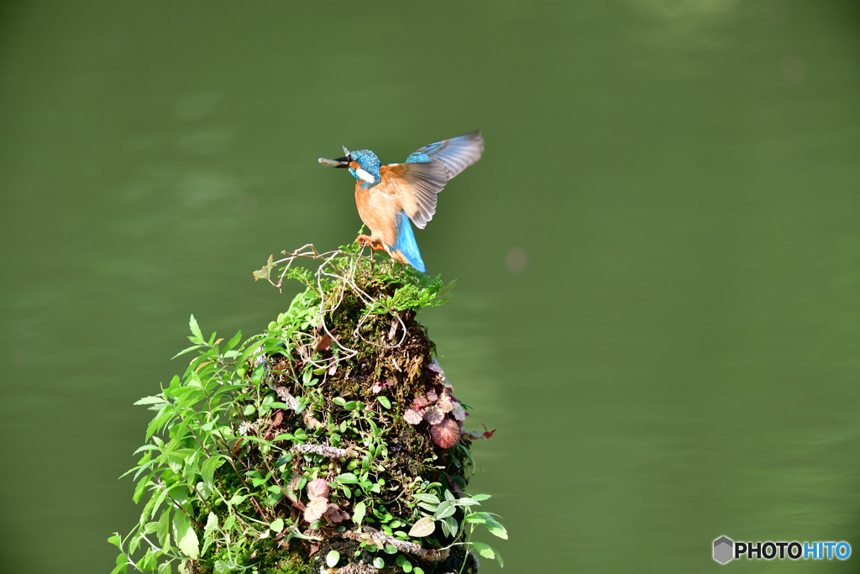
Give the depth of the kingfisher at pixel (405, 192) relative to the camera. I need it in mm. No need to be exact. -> I'd say 714 millimetres.
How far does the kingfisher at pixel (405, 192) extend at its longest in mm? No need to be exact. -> Around 155 millimetres, longest side.
